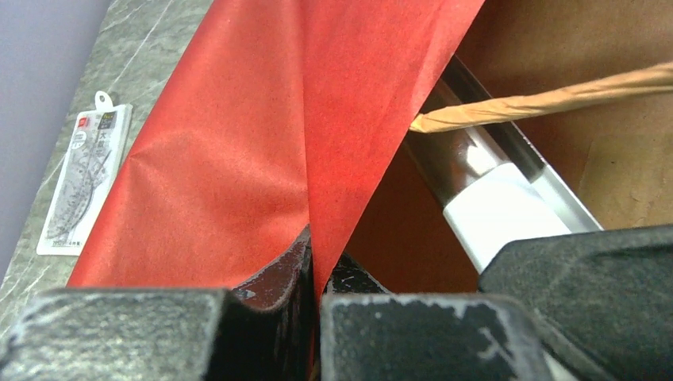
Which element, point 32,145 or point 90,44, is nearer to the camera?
point 32,145

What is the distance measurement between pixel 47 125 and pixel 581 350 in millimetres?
565

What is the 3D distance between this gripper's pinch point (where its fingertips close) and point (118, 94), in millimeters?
397

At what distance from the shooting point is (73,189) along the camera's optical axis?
0.382 m

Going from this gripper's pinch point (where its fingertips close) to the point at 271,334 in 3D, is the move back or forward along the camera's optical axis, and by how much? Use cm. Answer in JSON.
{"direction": "back", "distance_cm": 10.4}

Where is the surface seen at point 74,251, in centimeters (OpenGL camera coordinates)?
(-27.1, -6.1, -35.3)

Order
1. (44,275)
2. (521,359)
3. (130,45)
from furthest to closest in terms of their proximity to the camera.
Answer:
(130,45) → (44,275) → (521,359)

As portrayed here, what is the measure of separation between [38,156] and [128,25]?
20.5 centimetres

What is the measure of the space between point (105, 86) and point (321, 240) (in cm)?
44.3

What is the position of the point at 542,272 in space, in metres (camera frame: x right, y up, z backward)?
(0.039, -0.015, -0.064)

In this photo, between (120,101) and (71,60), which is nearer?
(120,101)

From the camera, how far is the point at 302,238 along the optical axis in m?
0.125

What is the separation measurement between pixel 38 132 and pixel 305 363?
0.514 m

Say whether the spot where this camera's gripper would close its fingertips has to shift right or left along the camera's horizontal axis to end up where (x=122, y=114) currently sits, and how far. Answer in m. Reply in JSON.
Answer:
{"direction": "left", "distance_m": 0.242}

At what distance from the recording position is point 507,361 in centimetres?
3.0

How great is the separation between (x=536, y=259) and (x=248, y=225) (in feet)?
0.445

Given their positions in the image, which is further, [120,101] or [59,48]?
[59,48]

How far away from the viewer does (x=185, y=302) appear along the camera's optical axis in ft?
0.110

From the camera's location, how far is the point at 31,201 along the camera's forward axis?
1.344 ft

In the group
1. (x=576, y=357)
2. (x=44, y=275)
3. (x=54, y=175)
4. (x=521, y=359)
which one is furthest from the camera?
(x=54, y=175)

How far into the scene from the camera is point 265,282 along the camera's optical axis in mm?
86

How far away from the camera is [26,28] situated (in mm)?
412

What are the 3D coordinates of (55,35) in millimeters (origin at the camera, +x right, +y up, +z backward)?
(-365, 205, -442)

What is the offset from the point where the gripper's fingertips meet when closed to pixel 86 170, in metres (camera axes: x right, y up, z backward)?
(-0.278, 0.043, -0.237)

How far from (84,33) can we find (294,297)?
57.2cm

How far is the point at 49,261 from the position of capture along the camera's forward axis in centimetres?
36.2

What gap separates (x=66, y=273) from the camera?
0.349 metres
